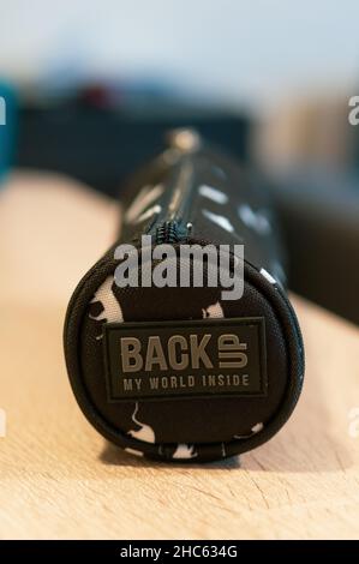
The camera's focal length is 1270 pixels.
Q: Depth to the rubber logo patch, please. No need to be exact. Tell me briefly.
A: Roughly 0.45 meters from the viewpoint.
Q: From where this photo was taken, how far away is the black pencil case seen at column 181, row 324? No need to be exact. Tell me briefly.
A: Roughly 0.45 meters from the viewpoint.
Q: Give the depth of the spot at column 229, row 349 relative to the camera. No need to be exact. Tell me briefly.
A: 0.45 meters from the camera.
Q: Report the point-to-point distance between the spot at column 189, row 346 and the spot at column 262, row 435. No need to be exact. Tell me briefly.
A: Approximately 0.04 meters.
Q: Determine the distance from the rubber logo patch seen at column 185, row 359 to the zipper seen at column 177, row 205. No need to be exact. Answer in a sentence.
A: I get 0.08 meters.
